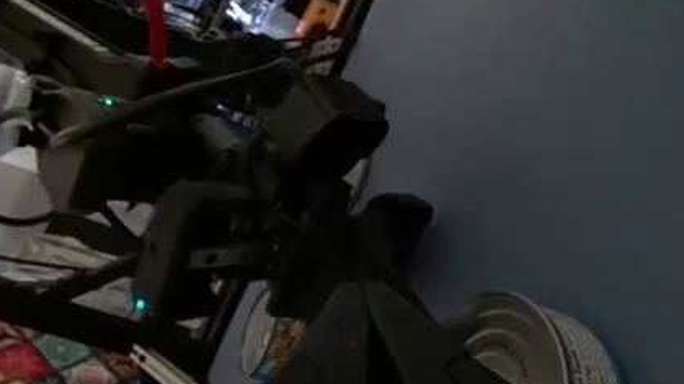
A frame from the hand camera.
Estimate the distance between the camera and the spot at pixel (439, 110).
1. 25.9 in
2. 9.5 in
3. 15.7 in
3
Estimate how far the spot at pixel (328, 347) lies from the spot at pixel (263, 348) in the physical scene.
1. 66.3 in
2. 31.9 in
3. 15.4 in
3
How far off is the spot at pixel (439, 110) from the spot at pixel (443, 188)?
1. 2.9 in
2. 1.4 in
3. 2.0 in
1
What distance is the spot at pixel (263, 348) from the camera at?
1. 52.3 in
2. 10.1 in
3. 17.4 in
4. 30.2 in
3
